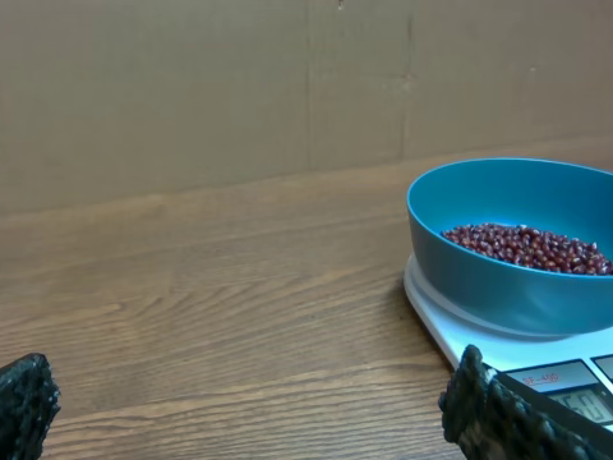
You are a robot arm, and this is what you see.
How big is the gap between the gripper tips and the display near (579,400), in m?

About 0.253 m.

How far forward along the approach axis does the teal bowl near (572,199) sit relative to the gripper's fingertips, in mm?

About 236 mm.

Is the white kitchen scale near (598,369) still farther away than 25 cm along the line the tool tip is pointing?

No.

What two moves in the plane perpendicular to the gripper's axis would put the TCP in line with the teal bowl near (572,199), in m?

Right: 0.252 m, then down: 0.050 m.

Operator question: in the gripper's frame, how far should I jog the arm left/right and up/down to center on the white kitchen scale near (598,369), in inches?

Right: 8.5 in, then down: 4.7 in.

